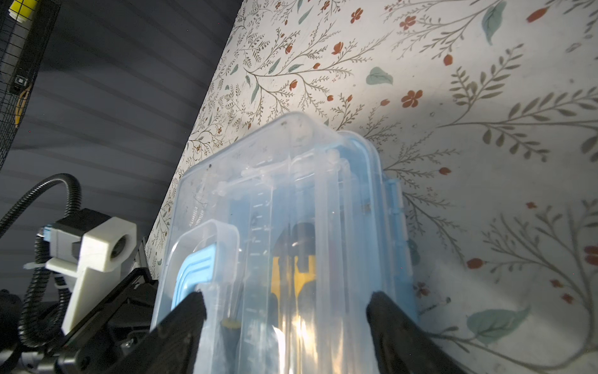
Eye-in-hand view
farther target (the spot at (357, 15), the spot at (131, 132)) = spot at (131, 132)
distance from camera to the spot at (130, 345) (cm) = 17.9
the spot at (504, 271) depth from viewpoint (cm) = 13.6
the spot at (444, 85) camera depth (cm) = 18.1
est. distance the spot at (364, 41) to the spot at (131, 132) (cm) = 54.7
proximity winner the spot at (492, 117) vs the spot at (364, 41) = spot at (492, 117)
